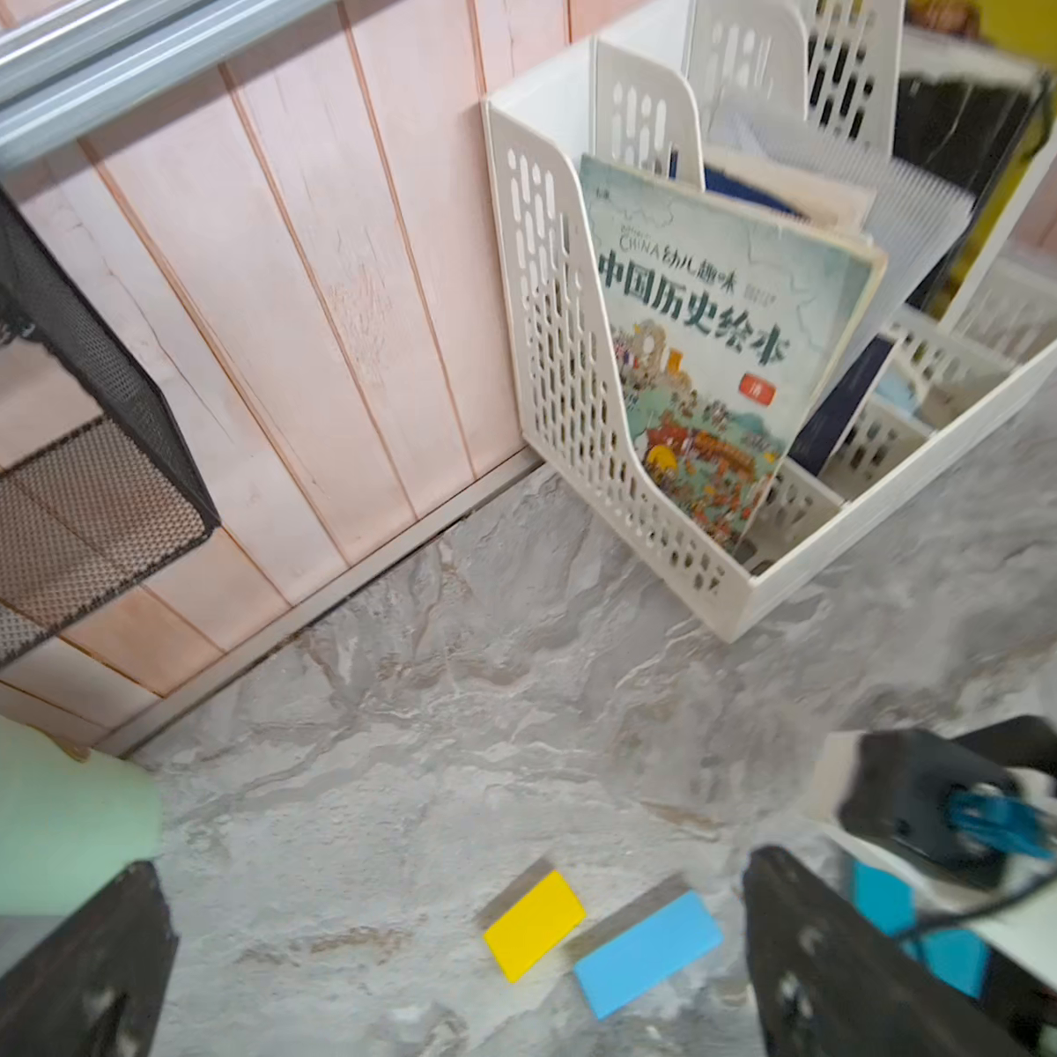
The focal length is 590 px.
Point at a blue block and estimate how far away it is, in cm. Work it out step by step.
Location: (679, 930)
Edges: (584, 993), (709, 914)
Apparent size = √((709 - 584)² + (993 - 914)²) = 148 px
Actual size ≈ 8.6 cm
Depth = focal length · actual size / apparent size = 590 · 8.6 / 148 = 34.3 cm
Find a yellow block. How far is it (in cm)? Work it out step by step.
Location: (544, 915)
Edges: (496, 960), (571, 891)
Apparent size = √((571 - 496)² + (960 - 891)²) = 102 px
Actual size ≈ 5.9 cm
Depth = focal length · actual size / apparent size = 590 · 5.9 / 102 = 34.1 cm
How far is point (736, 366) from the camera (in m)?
0.362
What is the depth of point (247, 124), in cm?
31.2
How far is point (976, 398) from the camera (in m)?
0.416
